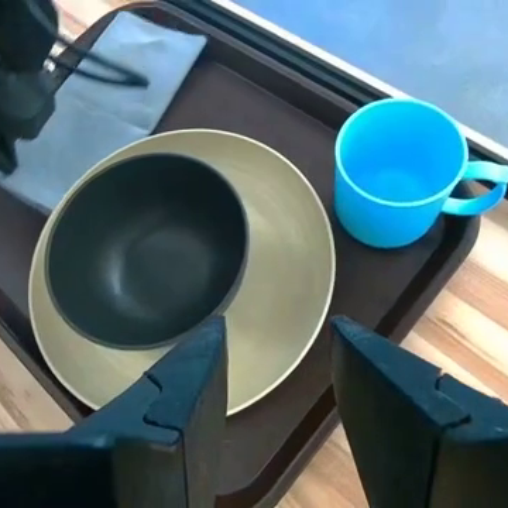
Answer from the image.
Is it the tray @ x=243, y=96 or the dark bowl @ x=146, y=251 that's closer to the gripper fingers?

dark bowl

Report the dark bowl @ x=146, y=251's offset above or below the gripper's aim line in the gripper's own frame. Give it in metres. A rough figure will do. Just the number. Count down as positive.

+0.07

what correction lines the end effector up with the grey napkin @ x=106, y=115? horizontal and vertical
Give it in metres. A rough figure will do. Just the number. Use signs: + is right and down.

(-0.15, -0.03)

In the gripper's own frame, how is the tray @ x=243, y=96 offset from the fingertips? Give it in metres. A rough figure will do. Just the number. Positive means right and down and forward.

(-0.01, -0.04, +0.39)

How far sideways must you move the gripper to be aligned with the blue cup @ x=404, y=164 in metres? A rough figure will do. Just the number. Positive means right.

+0.12

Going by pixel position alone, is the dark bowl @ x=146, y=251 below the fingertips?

no

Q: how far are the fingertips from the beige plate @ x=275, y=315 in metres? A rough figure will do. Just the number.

0.26

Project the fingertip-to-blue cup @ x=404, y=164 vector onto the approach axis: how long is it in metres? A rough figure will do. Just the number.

0.28

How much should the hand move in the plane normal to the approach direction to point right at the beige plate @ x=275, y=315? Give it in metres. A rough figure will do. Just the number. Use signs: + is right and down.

(+0.02, +0.12)

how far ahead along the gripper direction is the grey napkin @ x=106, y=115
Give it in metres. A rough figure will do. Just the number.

0.39

